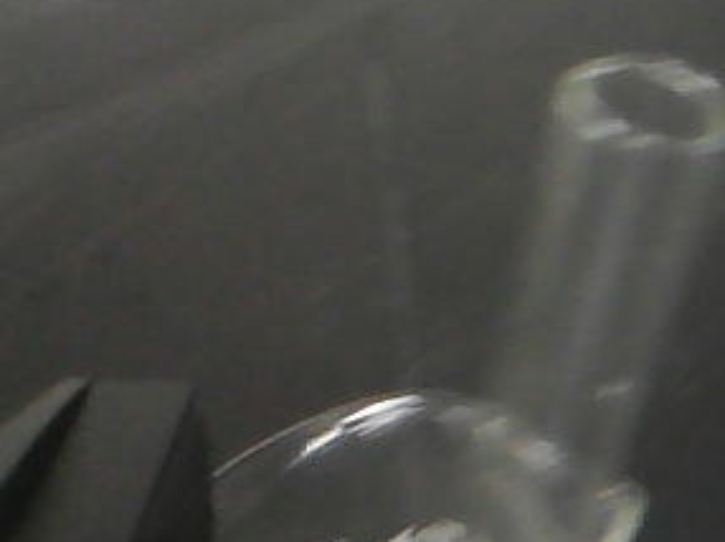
Q1. Could you check which is nearer to the camera, the spot at (695, 360) or the spot at (495, 211)?
A1. spot at (695, 360)

Q2. Camera distance of the spot at (219, 92)? I need it in metres.
A2. 0.530

Q3. depth check: the spot at (282, 424) vs the spot at (624, 173), which is farther
A3. spot at (282, 424)

Q4. 0.3 metres — is the spot at (277, 160) closer than that to the camera? (Y/N)
A4. N

Q5. distance camera the spot at (237, 479)
I need it in metres.
A5. 0.227

Q6. Between the spot at (277, 160) and the spot at (695, 360), what's the distance? I need it in metres.
A6. 0.208

